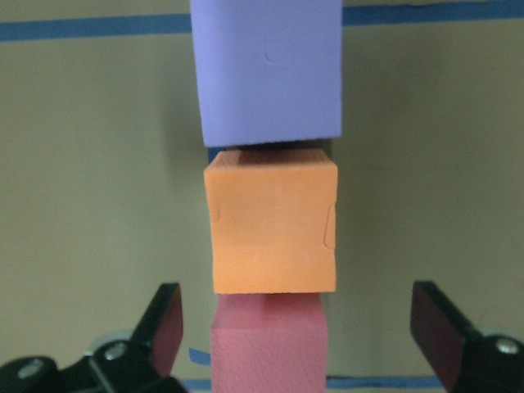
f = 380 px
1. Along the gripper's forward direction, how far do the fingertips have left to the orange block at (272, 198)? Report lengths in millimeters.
The gripper's remaining advance to be level with the orange block at (272, 198) is 16 millimeters.
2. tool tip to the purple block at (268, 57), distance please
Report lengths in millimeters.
The gap from the gripper tips to the purple block at (268, 57) is around 95 millimeters.
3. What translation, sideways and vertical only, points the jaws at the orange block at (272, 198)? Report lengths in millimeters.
To line the gripper up with the orange block at (272, 198), it should move 10 millimeters left and 35 millimeters up.
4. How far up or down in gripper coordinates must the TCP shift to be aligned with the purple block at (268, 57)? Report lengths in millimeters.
The up/down move of the end effector in its own frame that lines it up with the purple block at (268, 57) is 93 millimeters up.
